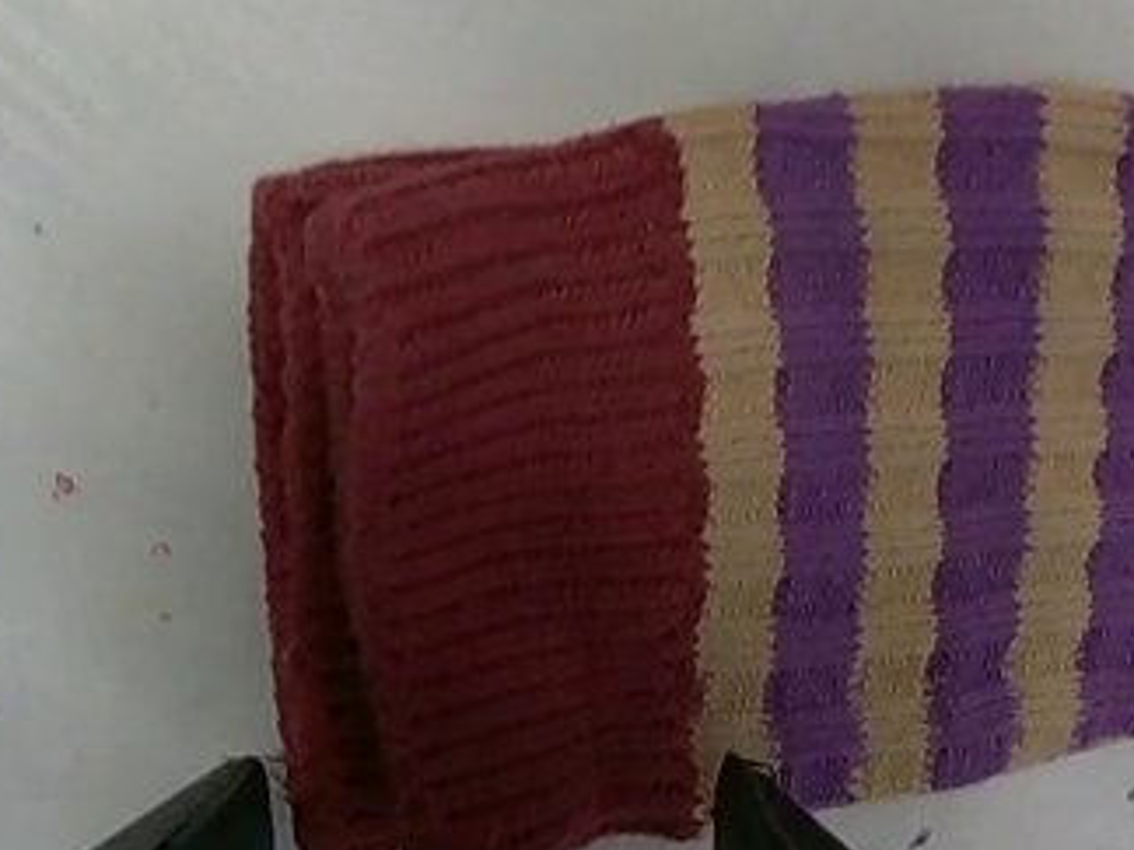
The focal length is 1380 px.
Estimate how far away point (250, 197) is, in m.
0.138
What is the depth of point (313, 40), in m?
0.135
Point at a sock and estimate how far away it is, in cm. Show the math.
Position in the image: (953, 435)
Edge pixels: (917, 95), (998, 772)
Span in the image = sqrt((998 - 917)^2 + (772 - 95)^2) = 682 px
Physical span ≈ 7.9 cm
Distance from the camera = focal length * physical span / span in the image = 1380 * 7.9 / 682 = 16.0 cm
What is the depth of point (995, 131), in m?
0.143
